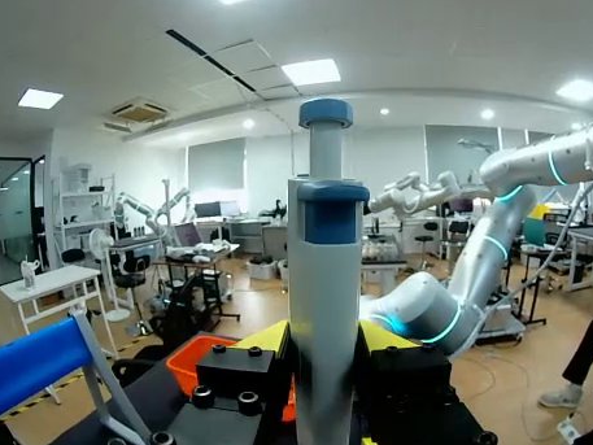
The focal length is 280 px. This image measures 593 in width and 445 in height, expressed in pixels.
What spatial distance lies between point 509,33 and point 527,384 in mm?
2769

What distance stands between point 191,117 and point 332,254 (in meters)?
4.672

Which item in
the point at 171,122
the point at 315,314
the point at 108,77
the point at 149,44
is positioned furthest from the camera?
the point at 171,122

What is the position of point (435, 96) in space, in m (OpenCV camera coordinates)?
(1.834, -1.706, 3.083)

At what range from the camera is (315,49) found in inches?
91.66

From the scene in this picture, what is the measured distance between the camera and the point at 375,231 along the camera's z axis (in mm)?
2582

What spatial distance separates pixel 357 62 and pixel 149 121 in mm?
3361

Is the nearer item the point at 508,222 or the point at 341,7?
the point at 508,222

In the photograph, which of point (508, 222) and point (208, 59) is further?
point (208, 59)

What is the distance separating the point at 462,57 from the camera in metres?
2.094

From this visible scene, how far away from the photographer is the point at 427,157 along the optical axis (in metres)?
4.662

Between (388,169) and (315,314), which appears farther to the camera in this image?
(388,169)

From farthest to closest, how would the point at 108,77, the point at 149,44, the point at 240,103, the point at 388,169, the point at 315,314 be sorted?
1. the point at 388,169
2. the point at 240,103
3. the point at 108,77
4. the point at 149,44
5. the point at 315,314

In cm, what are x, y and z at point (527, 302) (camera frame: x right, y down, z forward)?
(240.4, 87.2, 205.0)

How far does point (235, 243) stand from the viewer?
223.02 inches

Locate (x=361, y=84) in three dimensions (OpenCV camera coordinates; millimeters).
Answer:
(816, -1799, 3201)

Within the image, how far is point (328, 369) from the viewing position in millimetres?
81

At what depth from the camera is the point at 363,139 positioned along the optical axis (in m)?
4.900

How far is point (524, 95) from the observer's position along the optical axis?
2558 millimetres

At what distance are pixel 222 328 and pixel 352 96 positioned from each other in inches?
126.89

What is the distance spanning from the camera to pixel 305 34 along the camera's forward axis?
6.672 feet

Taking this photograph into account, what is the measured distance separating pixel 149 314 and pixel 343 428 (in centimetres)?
315.8

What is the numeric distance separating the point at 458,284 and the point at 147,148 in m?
6.211
